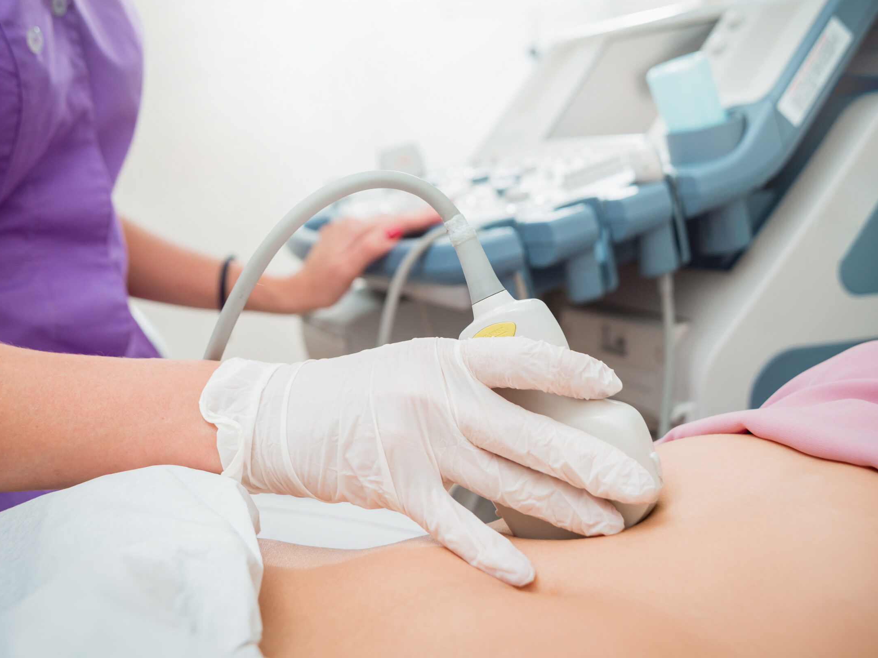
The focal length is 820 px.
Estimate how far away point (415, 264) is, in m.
0.563
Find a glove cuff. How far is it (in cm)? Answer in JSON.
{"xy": [235, 411], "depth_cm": 38.4}
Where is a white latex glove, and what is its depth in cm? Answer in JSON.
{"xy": [428, 438], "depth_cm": 37.6}
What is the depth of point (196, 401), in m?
0.383
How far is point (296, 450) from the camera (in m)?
0.378
